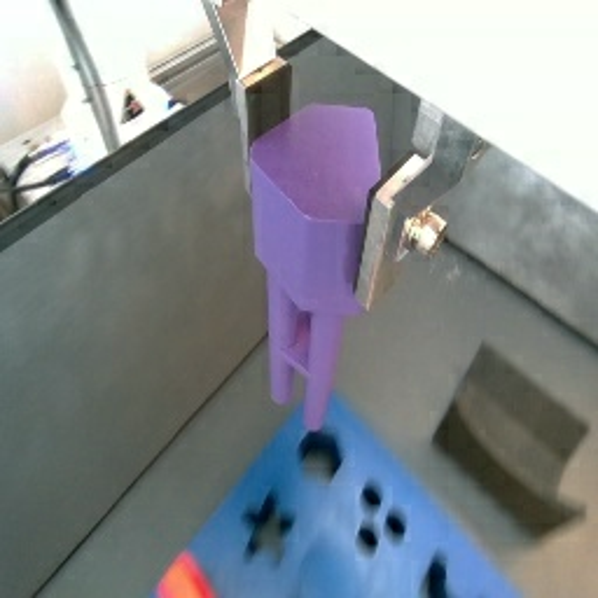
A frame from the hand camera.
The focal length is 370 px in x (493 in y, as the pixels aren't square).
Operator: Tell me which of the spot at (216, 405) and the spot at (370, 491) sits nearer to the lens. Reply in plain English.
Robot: the spot at (370, 491)
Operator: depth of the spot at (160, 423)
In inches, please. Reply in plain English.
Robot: Roughly 15.4 inches.
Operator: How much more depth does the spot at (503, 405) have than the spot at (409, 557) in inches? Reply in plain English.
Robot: The spot at (503, 405) is farther by 4.3 inches.
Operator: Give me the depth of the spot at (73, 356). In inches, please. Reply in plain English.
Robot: Roughly 13.6 inches from the viewpoint.
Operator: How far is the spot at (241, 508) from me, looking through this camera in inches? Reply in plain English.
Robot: It's roughly 12.8 inches from the lens.
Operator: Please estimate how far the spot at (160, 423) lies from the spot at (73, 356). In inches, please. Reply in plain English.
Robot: Just about 4.0 inches.
